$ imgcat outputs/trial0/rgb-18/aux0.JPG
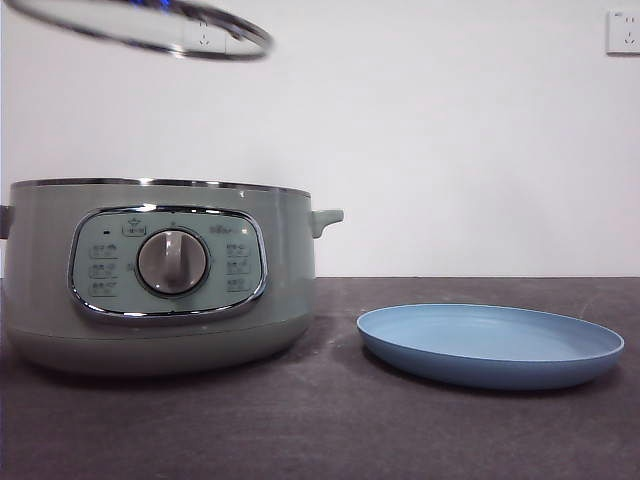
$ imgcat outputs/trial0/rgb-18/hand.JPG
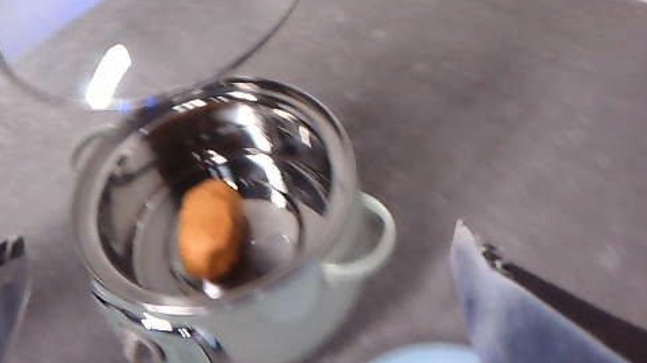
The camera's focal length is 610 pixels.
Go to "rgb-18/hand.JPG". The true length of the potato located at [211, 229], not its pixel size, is 8.9 centimeters.
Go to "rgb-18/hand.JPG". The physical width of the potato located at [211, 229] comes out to 5.8 centimeters.
